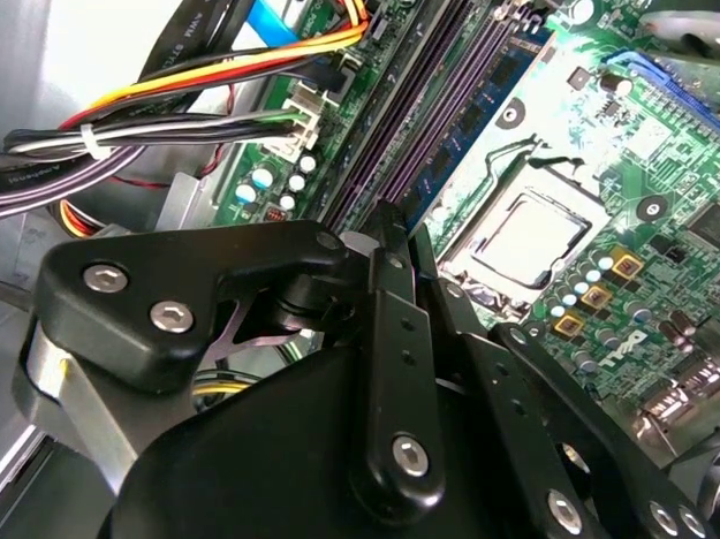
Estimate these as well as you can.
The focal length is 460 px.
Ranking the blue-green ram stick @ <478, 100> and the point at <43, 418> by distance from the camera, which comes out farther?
blue-green ram stick @ <478, 100>

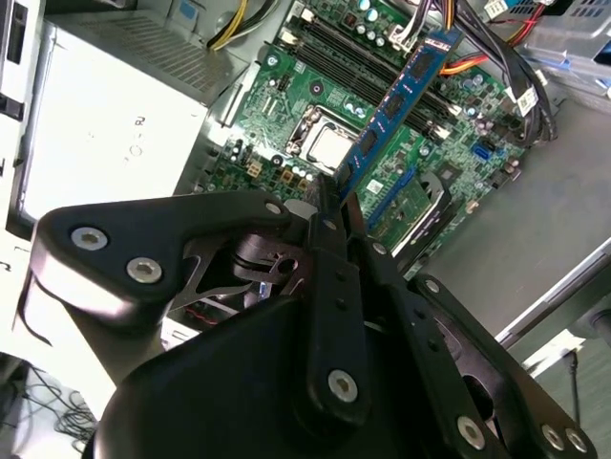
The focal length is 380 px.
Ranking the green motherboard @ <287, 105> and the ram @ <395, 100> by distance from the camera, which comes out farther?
green motherboard

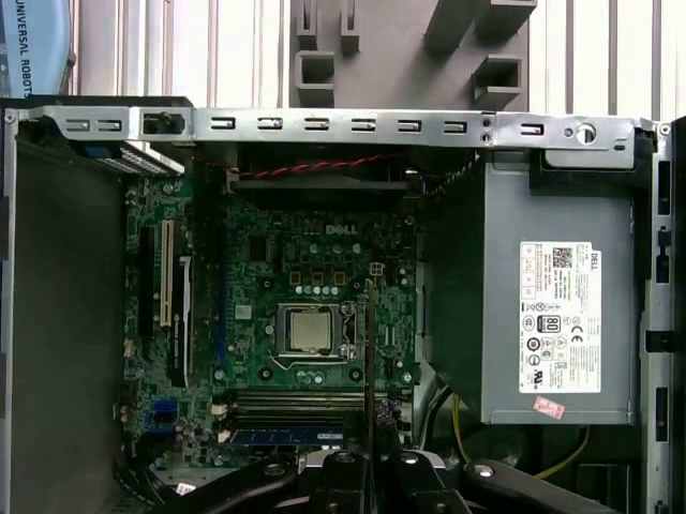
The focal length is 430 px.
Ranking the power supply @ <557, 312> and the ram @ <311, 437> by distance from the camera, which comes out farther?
ram

